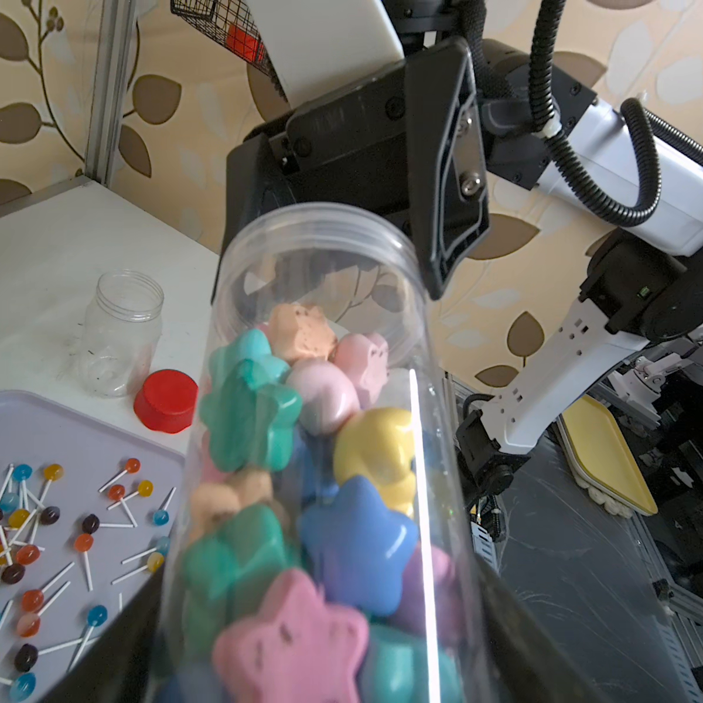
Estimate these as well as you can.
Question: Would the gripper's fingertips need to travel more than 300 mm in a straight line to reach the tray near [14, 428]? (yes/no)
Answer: Yes.

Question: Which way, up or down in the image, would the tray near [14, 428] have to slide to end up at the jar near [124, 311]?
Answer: up

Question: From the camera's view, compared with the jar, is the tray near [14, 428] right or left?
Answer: left

